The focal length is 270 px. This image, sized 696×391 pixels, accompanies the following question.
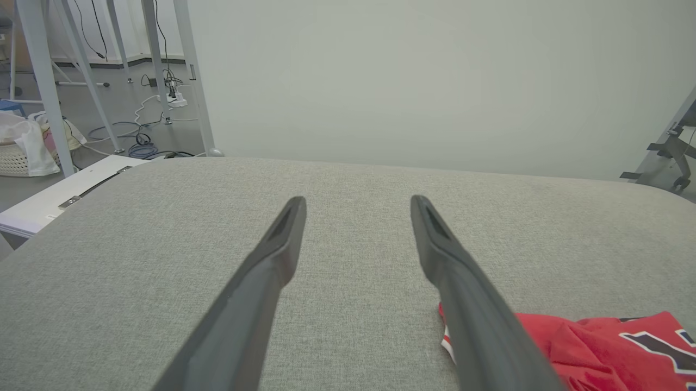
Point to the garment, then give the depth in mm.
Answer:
[598, 348], 178 mm

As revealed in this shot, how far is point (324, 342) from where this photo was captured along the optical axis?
0.674 ft

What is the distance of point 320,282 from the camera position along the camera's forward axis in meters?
0.25

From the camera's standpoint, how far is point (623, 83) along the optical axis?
57.5cm

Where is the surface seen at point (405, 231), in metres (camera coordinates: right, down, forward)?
(0.069, 0.054, 0.309)

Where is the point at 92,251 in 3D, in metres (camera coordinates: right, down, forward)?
(-0.265, 0.069, 0.264)

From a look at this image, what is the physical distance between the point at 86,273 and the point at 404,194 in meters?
0.37

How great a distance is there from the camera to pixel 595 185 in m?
0.48

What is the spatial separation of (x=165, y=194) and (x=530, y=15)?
28.66 inches

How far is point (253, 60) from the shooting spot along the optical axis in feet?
1.91

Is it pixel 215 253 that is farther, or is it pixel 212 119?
pixel 212 119

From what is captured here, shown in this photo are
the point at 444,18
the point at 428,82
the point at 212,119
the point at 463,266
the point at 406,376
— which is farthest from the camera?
the point at 212,119

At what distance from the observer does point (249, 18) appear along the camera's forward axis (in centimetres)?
53.6

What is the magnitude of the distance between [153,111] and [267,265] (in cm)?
198.6

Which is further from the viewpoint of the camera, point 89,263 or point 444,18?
point 444,18

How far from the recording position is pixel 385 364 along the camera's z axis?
0.20 m

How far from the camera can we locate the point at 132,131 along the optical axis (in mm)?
1318

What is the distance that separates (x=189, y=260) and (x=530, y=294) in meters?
0.34
